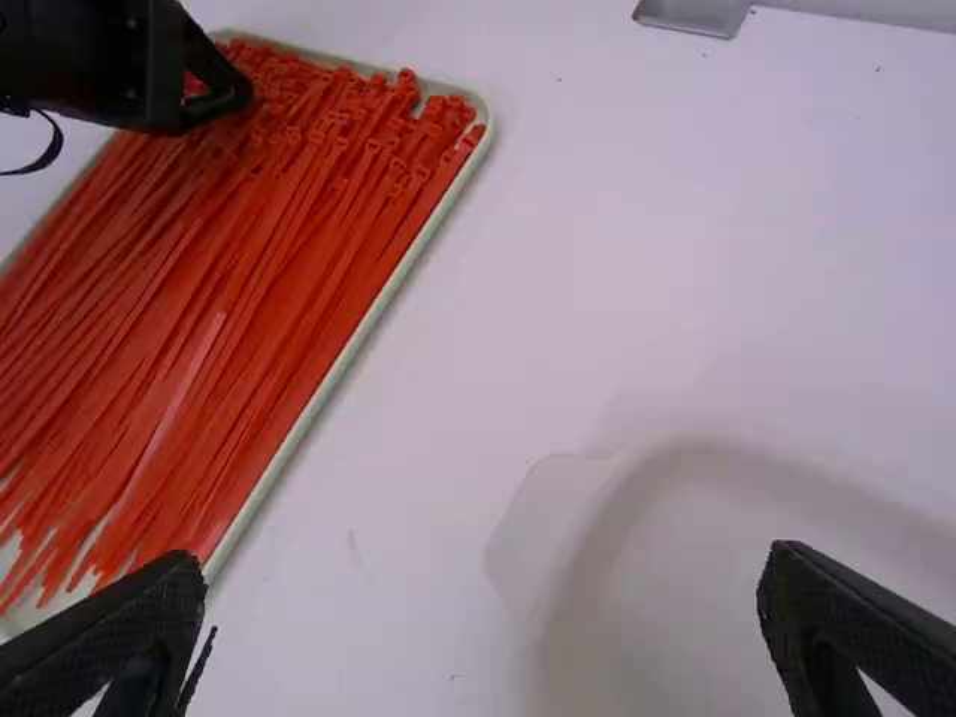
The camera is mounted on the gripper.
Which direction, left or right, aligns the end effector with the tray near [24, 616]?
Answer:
Left
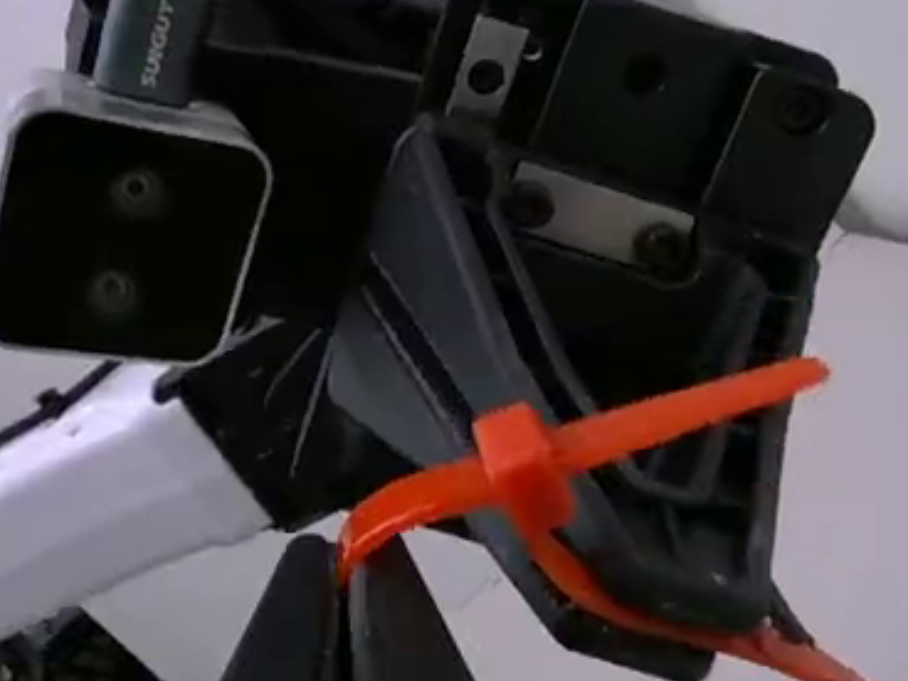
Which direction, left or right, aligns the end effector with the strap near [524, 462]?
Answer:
Right
